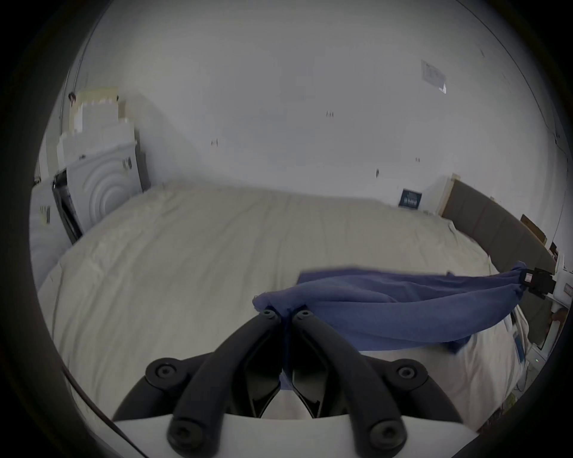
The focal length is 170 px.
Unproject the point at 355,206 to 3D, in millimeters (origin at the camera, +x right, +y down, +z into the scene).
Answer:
(358, -122, 830)

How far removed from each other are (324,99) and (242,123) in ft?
1.533

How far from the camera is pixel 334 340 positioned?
65mm

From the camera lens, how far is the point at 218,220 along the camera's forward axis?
1.914 ft

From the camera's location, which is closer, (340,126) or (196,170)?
(340,126)

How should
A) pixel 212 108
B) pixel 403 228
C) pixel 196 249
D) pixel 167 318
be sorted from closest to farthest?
pixel 167 318 < pixel 196 249 < pixel 403 228 < pixel 212 108

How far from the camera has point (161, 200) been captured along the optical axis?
69.9 cm

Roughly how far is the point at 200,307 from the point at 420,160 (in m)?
1.284

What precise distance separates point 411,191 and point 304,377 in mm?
1220

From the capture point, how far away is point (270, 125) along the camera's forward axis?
0.801 meters

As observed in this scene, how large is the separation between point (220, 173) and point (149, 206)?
473mm

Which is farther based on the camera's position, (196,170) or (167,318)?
(196,170)

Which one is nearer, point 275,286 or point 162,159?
point 275,286

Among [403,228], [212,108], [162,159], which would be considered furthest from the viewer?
[162,159]

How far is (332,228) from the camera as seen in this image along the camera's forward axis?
606 mm

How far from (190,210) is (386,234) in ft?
2.637

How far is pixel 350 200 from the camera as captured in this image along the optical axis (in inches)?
35.31

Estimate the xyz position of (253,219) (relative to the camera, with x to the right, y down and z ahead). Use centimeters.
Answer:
(-12.3, -3.9, 61.2)

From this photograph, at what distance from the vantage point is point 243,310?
11.91 inches

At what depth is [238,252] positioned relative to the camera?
44.7cm

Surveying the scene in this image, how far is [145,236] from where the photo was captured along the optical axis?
0.451 meters

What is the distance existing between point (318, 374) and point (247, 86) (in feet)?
3.521

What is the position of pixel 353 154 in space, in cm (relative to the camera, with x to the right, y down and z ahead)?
(37.4, -42.4, 84.6)
